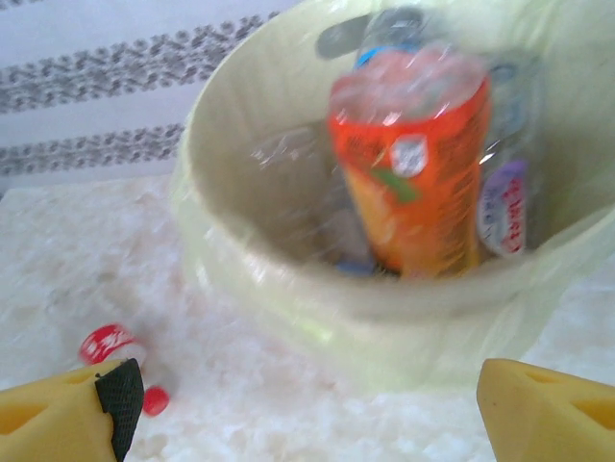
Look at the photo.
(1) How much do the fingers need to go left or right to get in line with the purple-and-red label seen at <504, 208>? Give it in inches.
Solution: Right 4.8 inches
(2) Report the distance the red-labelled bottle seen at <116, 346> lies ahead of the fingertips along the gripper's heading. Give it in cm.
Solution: 28.0 centimetres
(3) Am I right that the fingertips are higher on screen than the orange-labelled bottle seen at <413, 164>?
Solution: No
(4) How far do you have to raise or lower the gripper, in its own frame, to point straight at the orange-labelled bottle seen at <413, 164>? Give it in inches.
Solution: Up 1.4 inches
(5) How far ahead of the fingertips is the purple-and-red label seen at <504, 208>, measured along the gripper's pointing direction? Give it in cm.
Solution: 14.9 centimetres
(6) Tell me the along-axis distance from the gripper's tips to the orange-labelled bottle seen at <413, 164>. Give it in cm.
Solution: 6.8 centimetres
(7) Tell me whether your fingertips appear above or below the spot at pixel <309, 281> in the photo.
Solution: Below
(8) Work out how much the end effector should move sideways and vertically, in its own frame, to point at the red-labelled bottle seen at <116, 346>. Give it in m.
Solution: Left 0.229 metres and down 0.245 metres
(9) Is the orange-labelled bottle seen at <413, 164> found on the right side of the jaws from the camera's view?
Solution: Yes
